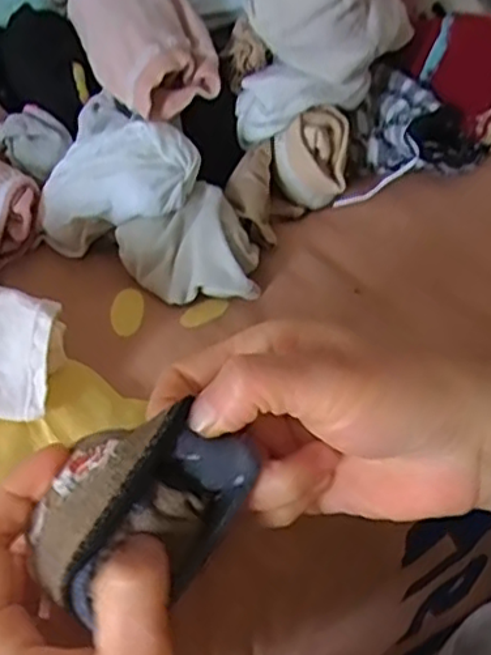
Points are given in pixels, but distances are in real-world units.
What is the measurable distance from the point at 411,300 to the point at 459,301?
2.5 centimetres

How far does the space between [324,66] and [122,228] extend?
0.137m

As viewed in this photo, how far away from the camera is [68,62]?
0.436 metres

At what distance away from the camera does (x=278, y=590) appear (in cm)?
31.7

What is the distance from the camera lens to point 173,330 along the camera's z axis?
382 millimetres

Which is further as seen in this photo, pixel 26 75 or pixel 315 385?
pixel 26 75

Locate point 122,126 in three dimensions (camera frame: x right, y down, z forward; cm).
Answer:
(-6.9, -11.2, 41.8)

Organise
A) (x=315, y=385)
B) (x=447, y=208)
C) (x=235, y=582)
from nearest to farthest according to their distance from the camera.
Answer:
(x=315, y=385)
(x=235, y=582)
(x=447, y=208)

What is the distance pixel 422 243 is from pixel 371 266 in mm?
33

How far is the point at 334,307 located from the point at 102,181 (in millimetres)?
142

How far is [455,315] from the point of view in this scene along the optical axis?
39.7cm

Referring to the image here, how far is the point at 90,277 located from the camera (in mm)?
425

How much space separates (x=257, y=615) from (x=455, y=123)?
1.012 feet

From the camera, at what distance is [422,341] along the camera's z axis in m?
0.388

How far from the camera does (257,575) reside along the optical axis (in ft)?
1.009

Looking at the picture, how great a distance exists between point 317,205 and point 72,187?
0.145 metres

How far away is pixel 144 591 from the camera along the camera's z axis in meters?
0.215

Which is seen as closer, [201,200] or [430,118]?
[201,200]

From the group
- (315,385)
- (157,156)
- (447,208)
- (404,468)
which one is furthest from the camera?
(447,208)

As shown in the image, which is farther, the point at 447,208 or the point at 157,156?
the point at 447,208

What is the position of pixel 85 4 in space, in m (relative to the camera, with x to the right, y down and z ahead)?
(-0.091, -0.181, 0.427)

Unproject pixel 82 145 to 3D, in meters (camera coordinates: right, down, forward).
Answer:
(-0.092, -0.101, 0.418)

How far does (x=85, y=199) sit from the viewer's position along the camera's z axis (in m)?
0.402
